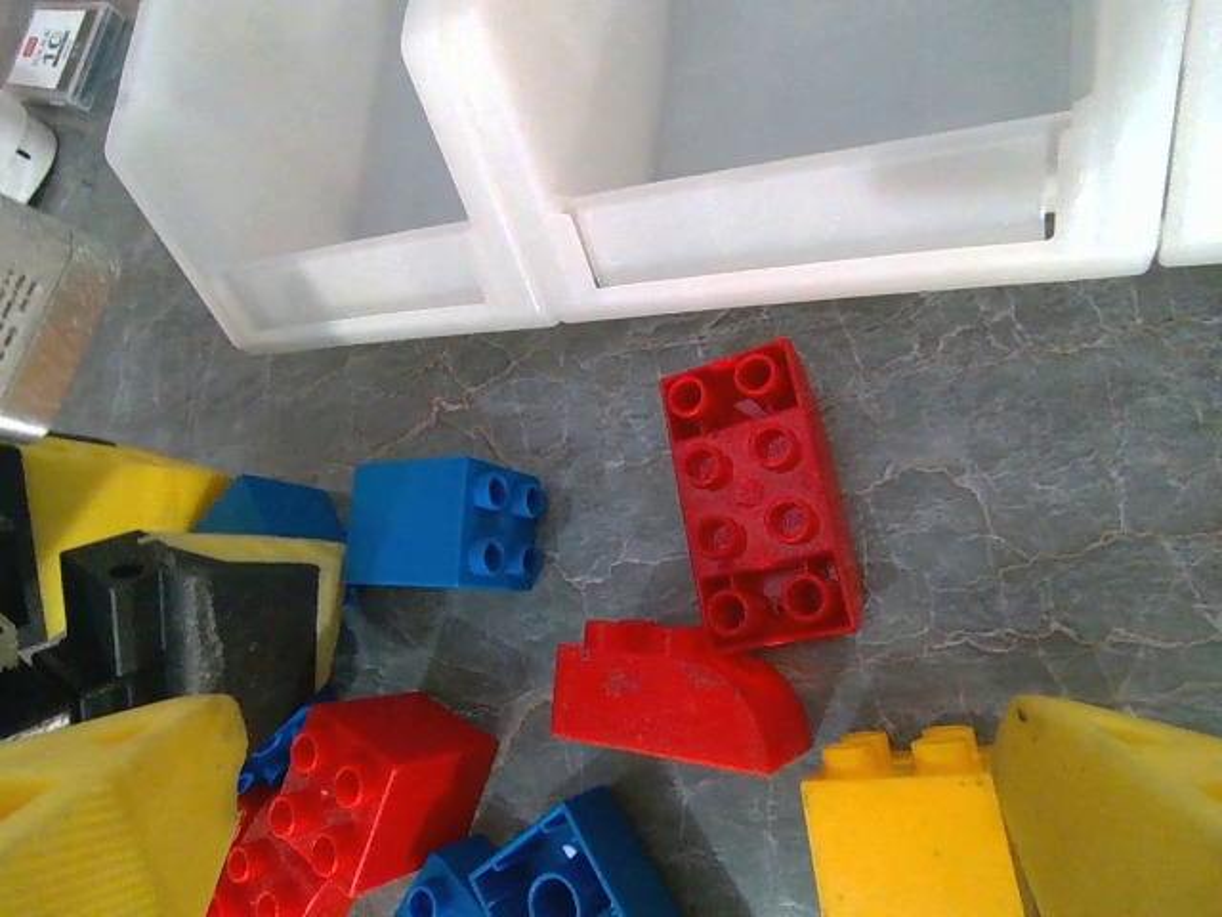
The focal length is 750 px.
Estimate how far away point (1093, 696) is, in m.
0.139
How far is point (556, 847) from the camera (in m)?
0.167
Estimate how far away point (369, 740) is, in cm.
17.2
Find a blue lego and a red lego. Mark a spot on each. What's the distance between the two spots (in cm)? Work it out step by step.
Blue lego: pixel (443, 524), depth: about 18.1 cm
Red lego: pixel (646, 688), depth: about 14.8 cm
Gap in the image plane: about 5.6 cm
Depth gap = 18.1 - 14.8 = 3.3 cm
Total distance = sqrt(gap in the image plane^2 + depth gap^2) = sqrt(5.6^2 + 3.3^2) = 6.5 cm
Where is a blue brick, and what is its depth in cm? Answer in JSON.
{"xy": [256, 505], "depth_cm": 21.8}
